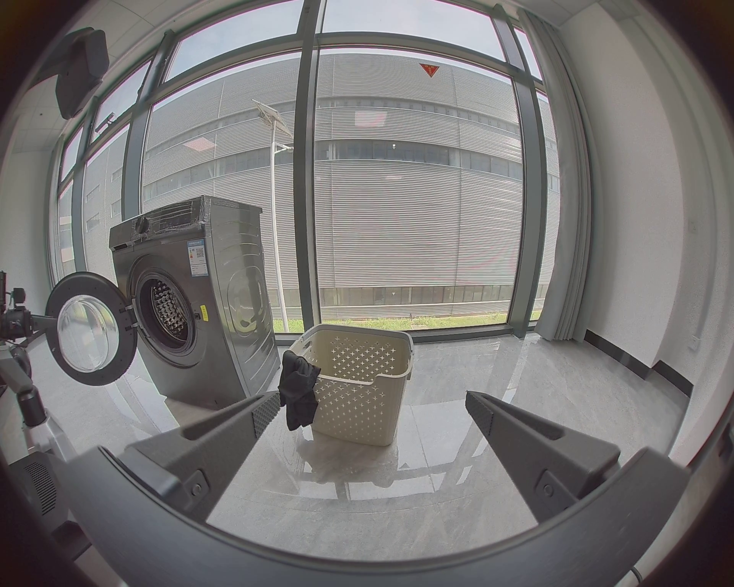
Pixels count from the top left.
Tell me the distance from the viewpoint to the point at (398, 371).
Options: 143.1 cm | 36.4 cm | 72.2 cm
72.2 cm
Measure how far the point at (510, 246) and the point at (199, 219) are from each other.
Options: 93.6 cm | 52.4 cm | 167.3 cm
167.3 cm
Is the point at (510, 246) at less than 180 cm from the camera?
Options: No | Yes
Yes
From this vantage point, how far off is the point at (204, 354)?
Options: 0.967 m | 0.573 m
0.573 m
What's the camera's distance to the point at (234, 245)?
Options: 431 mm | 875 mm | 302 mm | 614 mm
614 mm
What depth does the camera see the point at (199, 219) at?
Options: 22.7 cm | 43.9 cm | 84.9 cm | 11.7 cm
43.9 cm
